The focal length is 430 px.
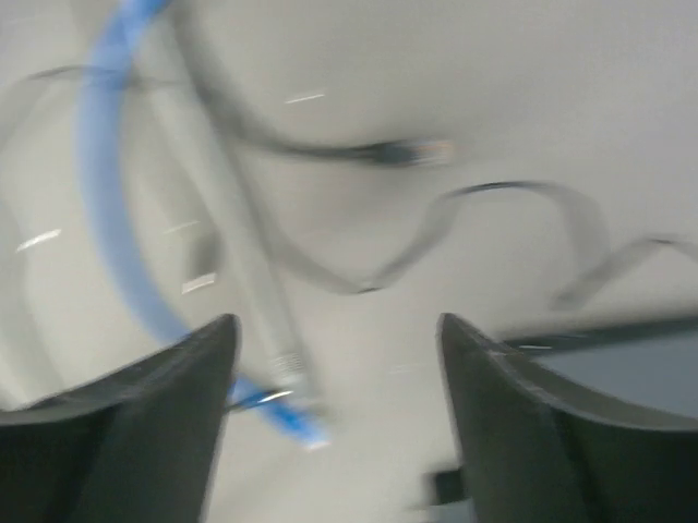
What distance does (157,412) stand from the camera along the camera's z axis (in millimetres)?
85

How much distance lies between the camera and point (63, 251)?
261mm

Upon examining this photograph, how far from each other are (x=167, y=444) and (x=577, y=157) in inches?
9.86

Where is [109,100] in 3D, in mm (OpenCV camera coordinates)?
(-132, -91, 233)

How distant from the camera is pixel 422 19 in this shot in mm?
221

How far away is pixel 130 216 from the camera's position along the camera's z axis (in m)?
0.25

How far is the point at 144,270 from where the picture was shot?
0.872 ft

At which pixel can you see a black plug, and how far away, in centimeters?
(409, 153), 24.3 centimeters

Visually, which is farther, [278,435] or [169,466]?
[278,435]

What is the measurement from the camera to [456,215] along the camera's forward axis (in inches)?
10.04

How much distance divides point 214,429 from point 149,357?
35 mm

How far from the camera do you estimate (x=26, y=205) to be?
0.826 ft

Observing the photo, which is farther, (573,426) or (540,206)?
(540,206)

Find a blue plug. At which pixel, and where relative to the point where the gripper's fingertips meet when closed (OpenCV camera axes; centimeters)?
(295, 420), offset (-3.5, 9.0, 15.4)

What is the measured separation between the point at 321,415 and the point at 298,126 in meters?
0.20

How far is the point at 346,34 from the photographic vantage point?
0.22 metres

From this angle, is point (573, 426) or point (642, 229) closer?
point (573, 426)

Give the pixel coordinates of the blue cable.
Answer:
[109, 195]

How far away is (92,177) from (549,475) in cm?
26.8

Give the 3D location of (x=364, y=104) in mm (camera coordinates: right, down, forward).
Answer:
(9, -89, 234)
